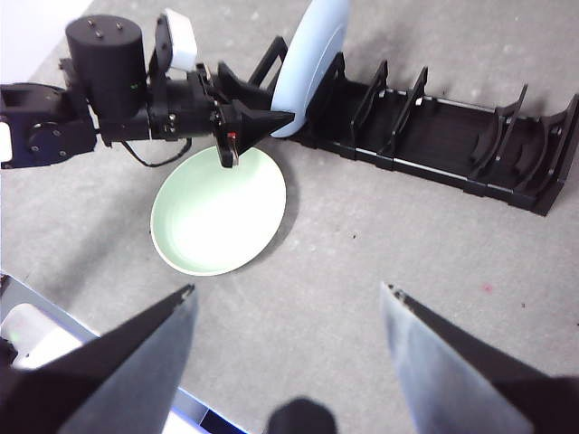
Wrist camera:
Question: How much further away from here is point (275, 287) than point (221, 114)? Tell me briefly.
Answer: Something like 87 mm.

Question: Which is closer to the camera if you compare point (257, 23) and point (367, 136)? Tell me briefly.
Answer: Point (367, 136) is nearer.

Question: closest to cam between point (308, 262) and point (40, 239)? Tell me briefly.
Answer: Point (308, 262) is the nearer one.

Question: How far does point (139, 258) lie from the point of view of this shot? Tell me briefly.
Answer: Point (139, 258) sits about 585 mm away.

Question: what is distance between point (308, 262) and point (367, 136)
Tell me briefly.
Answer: Straight line: 191 mm.

